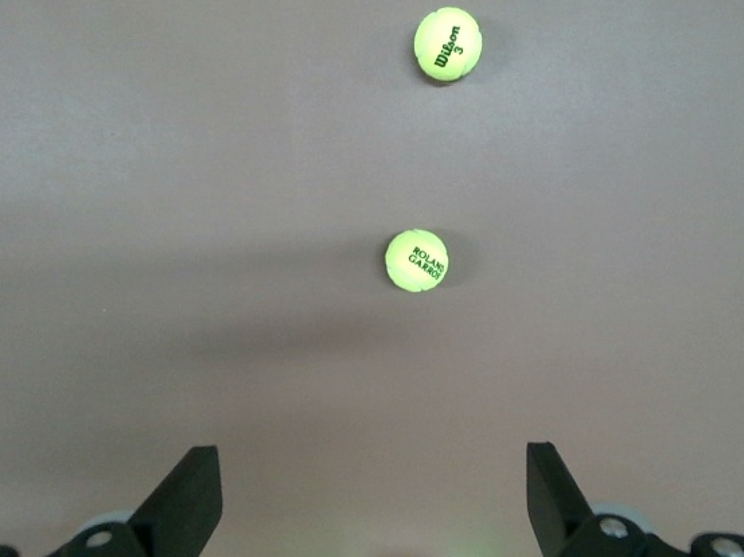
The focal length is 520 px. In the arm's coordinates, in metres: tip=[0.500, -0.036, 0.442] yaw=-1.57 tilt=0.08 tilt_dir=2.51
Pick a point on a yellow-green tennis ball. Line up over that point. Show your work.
Yellow-green tennis ball: at (415, 257)
Spot straight below the gripper: (412, 251)
Offset right in the picture ≈ 0.003 m
Offset up in the picture ≈ -0.006 m
Picture right, in the arm's axes = (cos(yaw), sin(yaw)) = (cos(-1.57), sin(-1.57)) = (0.001, -1.000)
Picture up, in the arm's axes = (-sin(yaw), cos(yaw)) = (1.000, 0.001)
Move = offset right * picture right + offset up * picture up = 0.003 * (0.001, -1.000) + (-0.006) * (1.000, 0.001) = (-0.006, -0.003) m
Goal = tip + move = (0.500, -0.036) + (-0.006, -0.003) = (0.494, -0.039) m
Length of the move = sqrt((-0.006)^2 + (-0.003)^2) = 0.007 m
Lined up before the move (within 0.02 m)? 0.007 < 0.02, so yes
